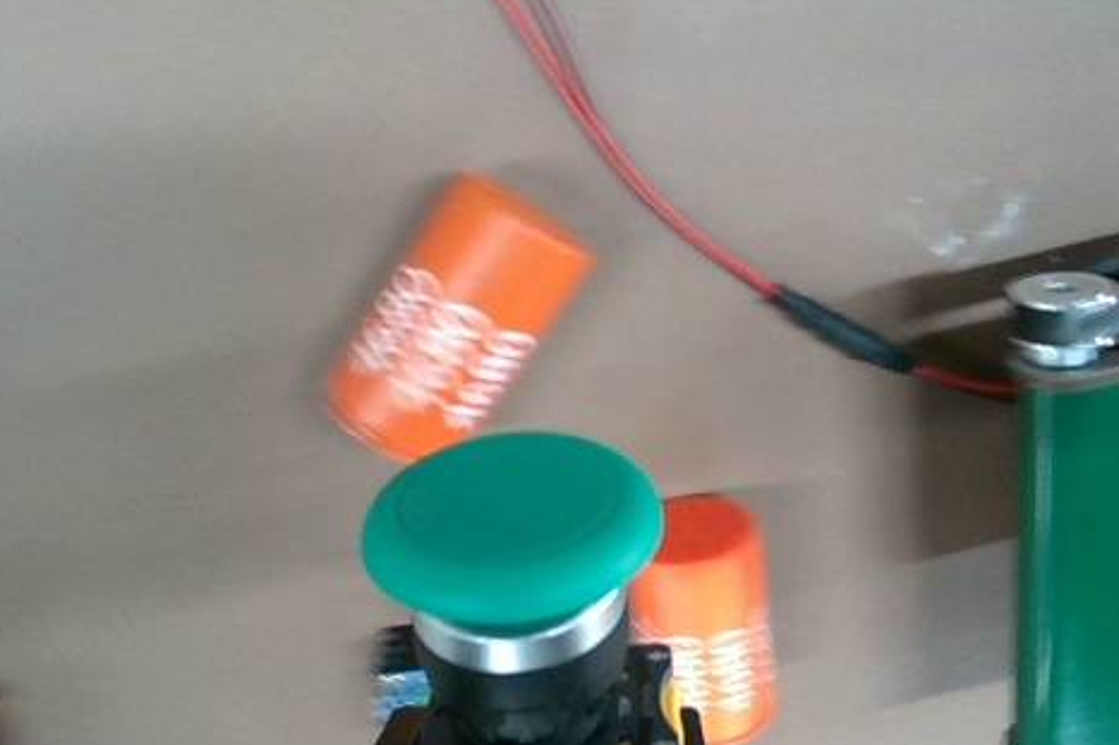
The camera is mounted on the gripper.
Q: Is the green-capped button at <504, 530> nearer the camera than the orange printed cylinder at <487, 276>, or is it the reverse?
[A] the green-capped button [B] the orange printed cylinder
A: A
